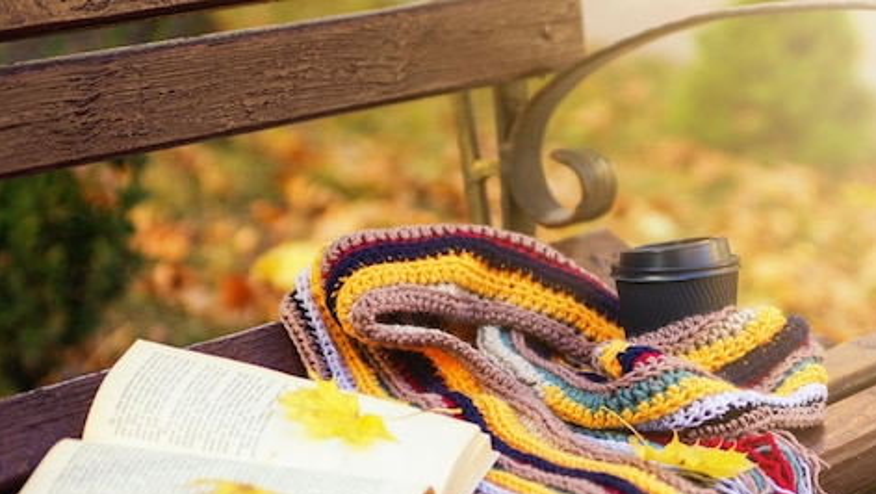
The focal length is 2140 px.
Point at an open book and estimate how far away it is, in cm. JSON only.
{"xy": [253, 452], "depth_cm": 134.3}
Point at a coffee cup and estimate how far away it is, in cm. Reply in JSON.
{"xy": [674, 281], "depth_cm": 150.0}
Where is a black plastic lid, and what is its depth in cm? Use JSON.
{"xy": [676, 260], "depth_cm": 149.9}
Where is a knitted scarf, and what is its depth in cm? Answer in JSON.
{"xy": [592, 415], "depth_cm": 146.3}
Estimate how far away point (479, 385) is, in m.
1.493
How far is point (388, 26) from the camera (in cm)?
171.1
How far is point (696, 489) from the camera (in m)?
1.340
